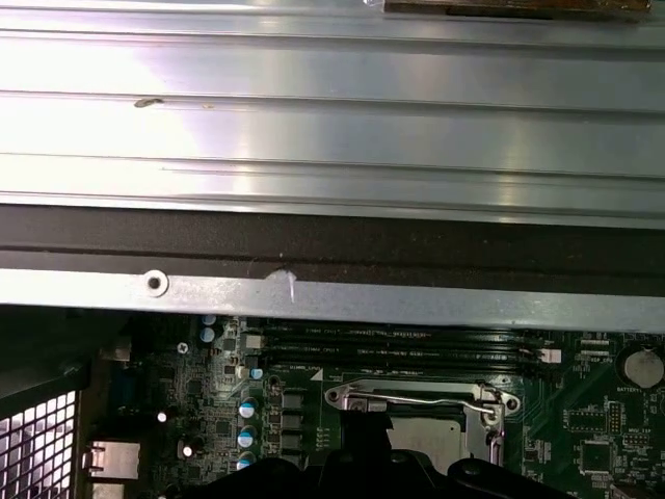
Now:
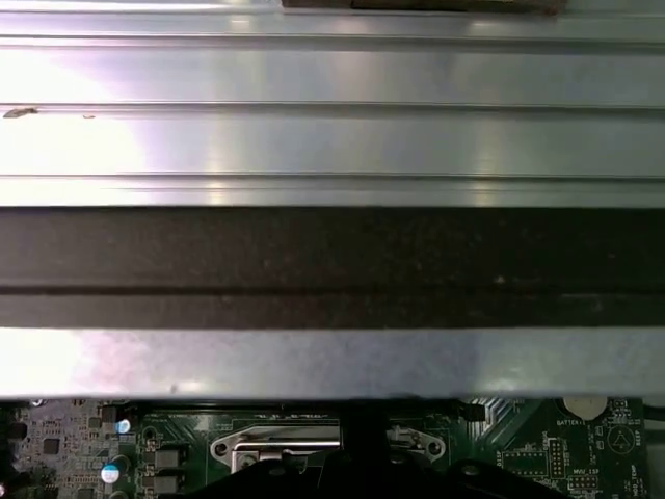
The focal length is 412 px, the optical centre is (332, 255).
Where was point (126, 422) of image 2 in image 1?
[259, 370]
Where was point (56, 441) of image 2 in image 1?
[198, 382]
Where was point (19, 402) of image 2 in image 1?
[168, 350]
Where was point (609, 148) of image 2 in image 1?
out of view
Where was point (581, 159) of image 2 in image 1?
[648, 160]
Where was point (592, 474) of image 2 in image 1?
[645, 433]
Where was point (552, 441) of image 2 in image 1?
[611, 404]
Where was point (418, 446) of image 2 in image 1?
[498, 401]
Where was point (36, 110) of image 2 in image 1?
[162, 100]
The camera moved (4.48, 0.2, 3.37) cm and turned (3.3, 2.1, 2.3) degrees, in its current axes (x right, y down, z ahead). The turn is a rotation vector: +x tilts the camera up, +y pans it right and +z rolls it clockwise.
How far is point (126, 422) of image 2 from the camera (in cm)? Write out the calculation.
Same point in image 1: (259, 370)
Lens distortion: small
With the camera's turn undone = (259, 370) rotated by (-3.3, -2.1, -2.3) degrees = (247, 400)
Parallax in x = 247 − 126 = 121 px
Pixels from centre = 247 − 332 = -85 px
Depth = (focal length × move right − pixels from centre × move ahead) / parallax = (412 × 4.48 − (-85) × 3.37) / 121 = (1845.76 − (-286.45)) / 121 = 2132.21 / 121 = 17.6 cm
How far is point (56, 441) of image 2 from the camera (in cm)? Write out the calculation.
Same point in image 1: (198, 382)
Lens distortion: small
With the camera's turn undone = (198, 382) rotated by (-3.3, -2.1, -2.3) degrees = (184, 416)
Parallax in x = 184 − 56 = 128 px
Pixels from centre = 184 − 332 = -148 px
Depth = (focal length × move right − pixels from centre × move ahead) / parallax = (412 × 4.48 − (-148) × 3.37) / 128 = (1845.76 − (-498.76)) / 128 = 2344.52 / 128 = 18.3 cm
